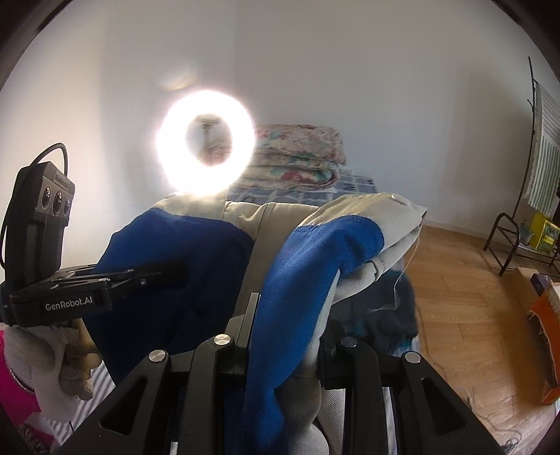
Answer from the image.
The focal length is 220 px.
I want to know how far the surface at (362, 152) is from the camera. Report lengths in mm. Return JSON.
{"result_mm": 1393}

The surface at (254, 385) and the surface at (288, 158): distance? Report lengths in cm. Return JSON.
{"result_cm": 107.7}

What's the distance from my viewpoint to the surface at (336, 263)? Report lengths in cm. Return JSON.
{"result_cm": 7.6}

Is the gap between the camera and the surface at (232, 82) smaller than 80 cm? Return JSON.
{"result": false}

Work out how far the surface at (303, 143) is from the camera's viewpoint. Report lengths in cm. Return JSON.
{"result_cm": 95.2}

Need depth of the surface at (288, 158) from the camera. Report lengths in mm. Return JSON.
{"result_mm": 1027}

